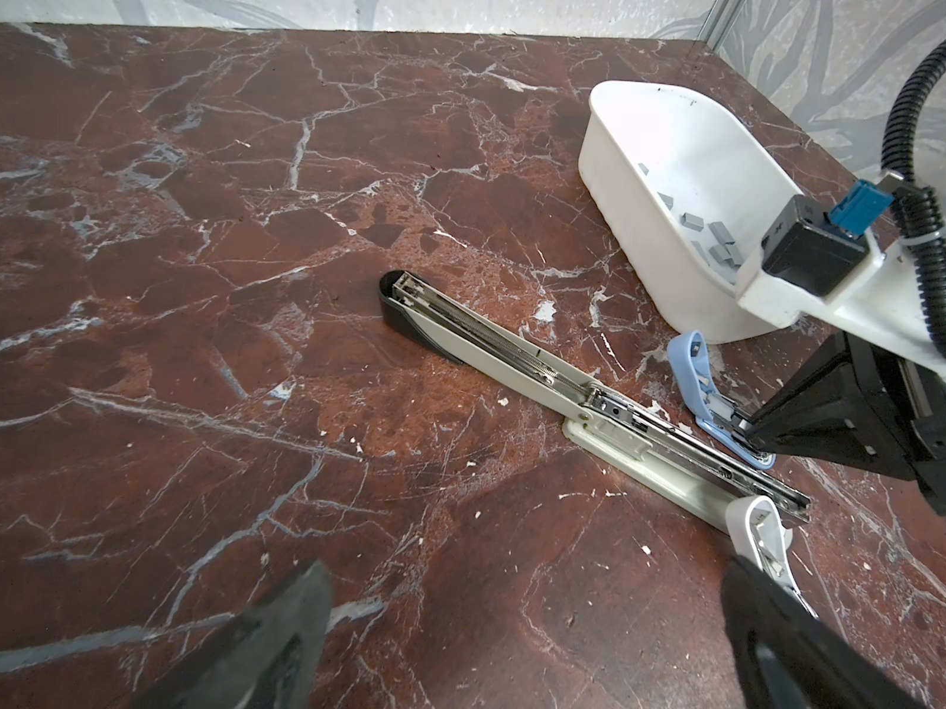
Prompt: Sweeping sideways from the photo's centre, which direction gets you to the white tub at [629, 246] before you hit the edge, right or left?
A) left B) right
Response: B) right

Prompt: Would tapping the white tub at [629, 246] from the right move it closer to the middle of the image?
A) yes B) no
Response: A) yes

